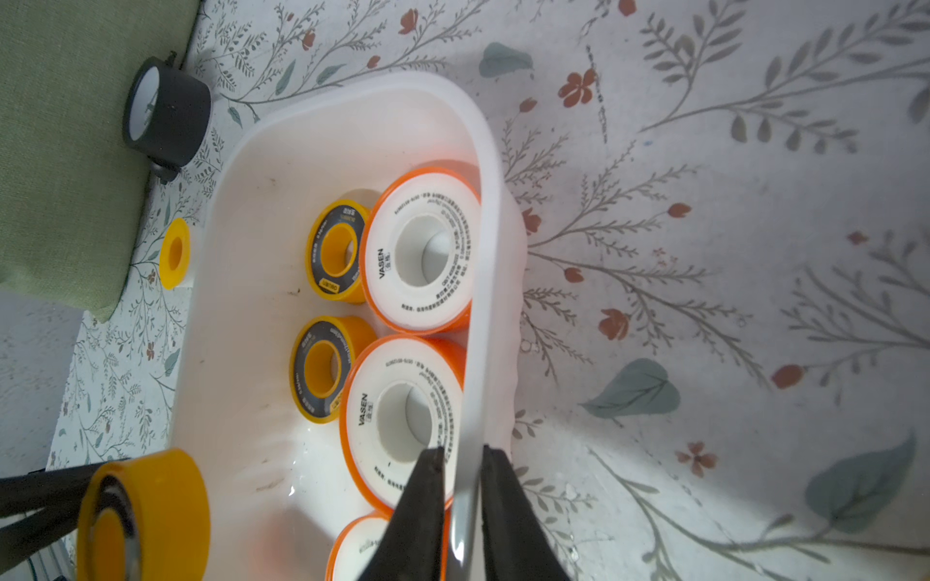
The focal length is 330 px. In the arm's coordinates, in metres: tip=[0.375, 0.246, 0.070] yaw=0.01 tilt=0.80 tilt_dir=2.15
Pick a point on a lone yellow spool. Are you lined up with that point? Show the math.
Lone yellow spool: at (174, 254)
Going straight down, the gripper lands at: (517, 434)
Error right in the picture ≈ -0.304 m
Error up in the picture ≈ 0.108 m
Picture right, in the arm's axes = (cos(yaw), sin(yaw)) = (cos(0.01), sin(0.01)) = (1.000, 0.010)
Picture up, in the arm's axes = (-sin(yaw), cos(yaw)) = (-0.010, 1.000)
Move = error right · picture right + error up · picture up = -0.304 · (1.000, 0.010) + 0.108 · (-0.010, 1.000) = (-0.305, 0.105) m
Goal = tip + move = (0.375, 0.246) + (-0.305, 0.105) = (0.070, 0.351) m
Length of the move = √((-0.305)² + 0.105²) = 0.323 m
Lined up (within 0.02 m)? 0.323 ≥ 0.02, so no
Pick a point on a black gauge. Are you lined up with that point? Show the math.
Black gauge: at (166, 116)
Going straight down, the gripper lands at: (517, 434)
Error right in the picture ≈ -0.326 m
Error up in the picture ≈ 0.232 m
Picture right, in the arm's axes = (cos(yaw), sin(yaw)) = (cos(0.01), sin(0.01)) = (1.000, 0.010)
Picture up, in the arm's axes = (-sin(yaw), cos(yaw)) = (-0.010, 1.000)
Move = error right · picture right + error up · picture up = -0.326 · (1.000, 0.010) + 0.232 · (-0.010, 1.000) = (-0.328, 0.229) m
Goal = tip + move = (0.375, 0.246) + (-0.328, 0.229) = (0.047, 0.475) m
Length of the move = √((-0.328)² + 0.229²) = 0.400 m
Lined up (within 0.02 m)? 0.400 ≥ 0.02, so no
